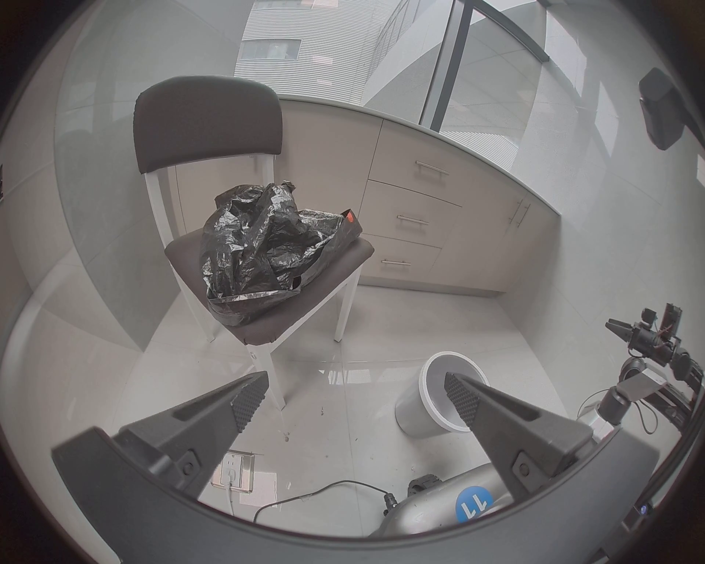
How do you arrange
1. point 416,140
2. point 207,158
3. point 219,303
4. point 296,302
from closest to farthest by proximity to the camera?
point 219,303 < point 296,302 < point 207,158 < point 416,140

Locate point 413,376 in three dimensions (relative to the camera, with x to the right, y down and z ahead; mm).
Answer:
(243, 377, 687)

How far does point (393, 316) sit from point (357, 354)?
0.974 ft

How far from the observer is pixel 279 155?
1.791ft

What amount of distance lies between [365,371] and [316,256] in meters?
0.542

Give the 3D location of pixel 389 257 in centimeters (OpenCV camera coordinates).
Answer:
(17.2, -11.8, 88.1)

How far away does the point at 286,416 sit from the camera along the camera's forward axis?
486mm

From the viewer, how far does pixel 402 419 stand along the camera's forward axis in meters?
0.503

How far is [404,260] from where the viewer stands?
0.903 meters

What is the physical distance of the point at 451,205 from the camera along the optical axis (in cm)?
72.9

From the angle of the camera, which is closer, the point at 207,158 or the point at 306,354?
the point at 207,158

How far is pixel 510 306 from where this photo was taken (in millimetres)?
1130

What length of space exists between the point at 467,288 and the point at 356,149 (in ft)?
3.564

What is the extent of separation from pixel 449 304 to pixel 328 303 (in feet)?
2.439

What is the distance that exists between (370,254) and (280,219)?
26.7 centimetres

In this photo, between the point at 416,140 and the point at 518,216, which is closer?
the point at 416,140

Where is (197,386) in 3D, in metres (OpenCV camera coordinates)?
(-0.509, 0.343, 0.461)

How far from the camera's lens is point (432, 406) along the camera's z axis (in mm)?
375

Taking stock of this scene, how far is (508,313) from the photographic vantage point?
45.12 inches

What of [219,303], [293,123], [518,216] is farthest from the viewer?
[518,216]

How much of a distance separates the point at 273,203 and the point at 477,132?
140.0 cm

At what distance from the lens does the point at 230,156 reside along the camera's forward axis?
1.253 feet

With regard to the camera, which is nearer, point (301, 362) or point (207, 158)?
point (207, 158)
